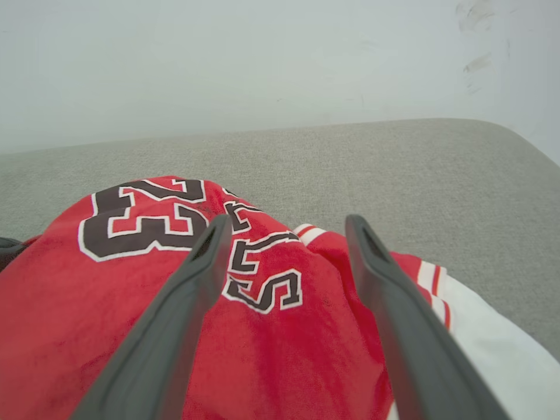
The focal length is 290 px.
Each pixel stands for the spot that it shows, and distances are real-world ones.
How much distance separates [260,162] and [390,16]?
1.170 feet

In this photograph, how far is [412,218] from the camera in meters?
0.253

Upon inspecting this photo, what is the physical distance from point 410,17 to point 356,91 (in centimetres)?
14.3

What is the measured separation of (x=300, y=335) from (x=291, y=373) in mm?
21

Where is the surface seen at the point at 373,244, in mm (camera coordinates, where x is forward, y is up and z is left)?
(90, -11, -30)

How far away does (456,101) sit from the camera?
546 mm

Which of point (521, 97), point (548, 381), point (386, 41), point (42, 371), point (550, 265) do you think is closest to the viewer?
point (42, 371)

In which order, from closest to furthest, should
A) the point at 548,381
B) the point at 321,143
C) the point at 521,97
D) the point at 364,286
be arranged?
the point at 364,286
the point at 548,381
the point at 321,143
the point at 521,97

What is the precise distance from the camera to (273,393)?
147 mm

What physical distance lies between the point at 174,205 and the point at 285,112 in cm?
42.8

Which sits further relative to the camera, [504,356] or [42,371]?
[504,356]

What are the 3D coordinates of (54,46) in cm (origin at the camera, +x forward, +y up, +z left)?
(50.2, 29.8, 41.3)

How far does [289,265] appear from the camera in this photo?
18.0cm

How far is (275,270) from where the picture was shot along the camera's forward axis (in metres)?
0.188

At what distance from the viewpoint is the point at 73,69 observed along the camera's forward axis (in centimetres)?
52.7

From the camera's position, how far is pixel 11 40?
0.494 m

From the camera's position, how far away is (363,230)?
0.096 meters

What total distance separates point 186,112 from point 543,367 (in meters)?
0.619

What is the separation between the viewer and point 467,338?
17.6cm

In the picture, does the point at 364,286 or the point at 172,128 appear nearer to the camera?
the point at 364,286

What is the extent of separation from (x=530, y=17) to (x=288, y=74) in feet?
1.394

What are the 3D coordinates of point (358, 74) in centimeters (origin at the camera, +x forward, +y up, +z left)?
(52.1, 25.2, -14.6)

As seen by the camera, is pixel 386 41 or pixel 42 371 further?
pixel 386 41
